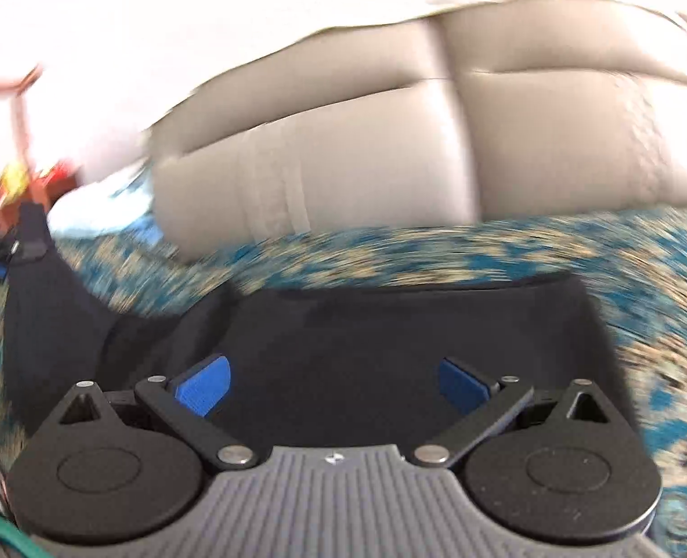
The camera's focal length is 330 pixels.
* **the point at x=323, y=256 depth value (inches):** 18
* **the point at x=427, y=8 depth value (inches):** 18
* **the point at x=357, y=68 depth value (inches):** 20
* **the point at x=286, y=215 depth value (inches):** 22
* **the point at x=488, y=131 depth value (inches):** 19
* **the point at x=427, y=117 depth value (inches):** 19
